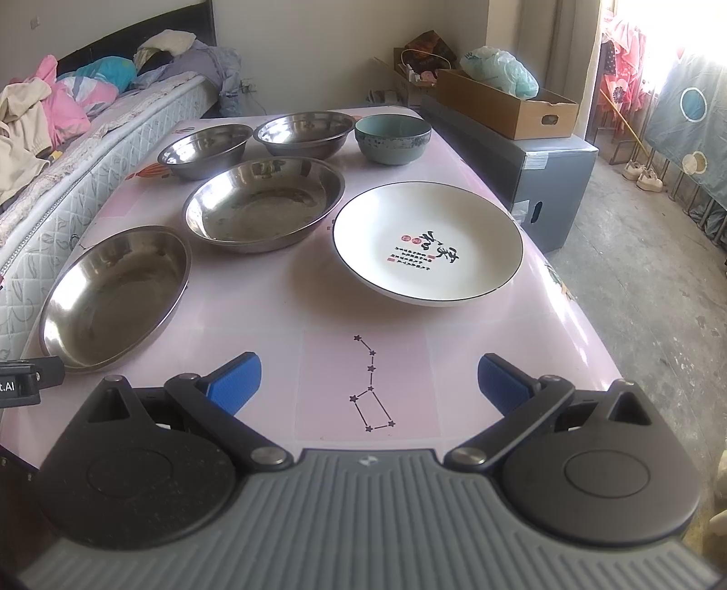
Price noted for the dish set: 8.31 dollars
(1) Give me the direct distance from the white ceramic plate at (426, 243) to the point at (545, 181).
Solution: ~70.2cm
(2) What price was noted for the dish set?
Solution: 8.31 dollars
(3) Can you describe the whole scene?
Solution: Several bowls and dishes are set out on a table in a room with a concrete floor, with a robot gripper reaching in from the bottom of the view. A bed piled with clothes and fabric is on the left. Boxes stand behind the table, and clothes hang in the bright area at the upper right.
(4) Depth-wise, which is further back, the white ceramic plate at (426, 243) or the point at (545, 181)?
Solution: The point at (545, 181) is more distant.
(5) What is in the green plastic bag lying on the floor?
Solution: The pale green bag isn't on the floor; it's on a cardboard box, and its contents can't be made out.
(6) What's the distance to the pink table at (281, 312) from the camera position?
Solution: About 29.0cm from the camera.
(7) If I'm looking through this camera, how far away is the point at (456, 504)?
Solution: Roughly 4.3cm.
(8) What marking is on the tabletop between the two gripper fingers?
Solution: Stars joined by lines, like a constellation
